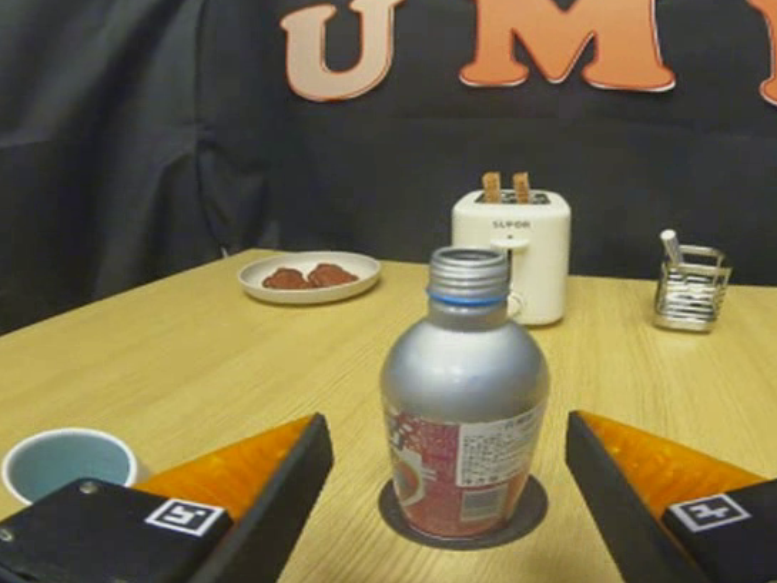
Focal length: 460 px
Prompt: Give your best guess for how wide the bottle is. [cm] Roughly is fine. Answer in a sentence.
Response: The bottle measures 7cm across.

